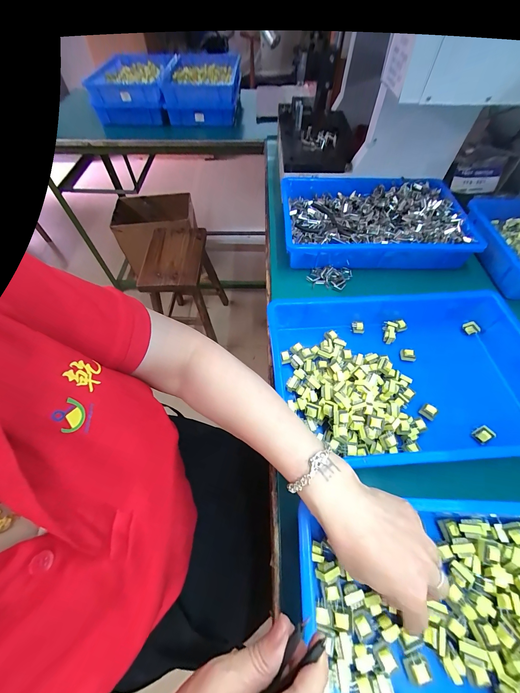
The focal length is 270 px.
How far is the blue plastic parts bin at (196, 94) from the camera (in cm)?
99.3
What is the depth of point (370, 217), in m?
0.54
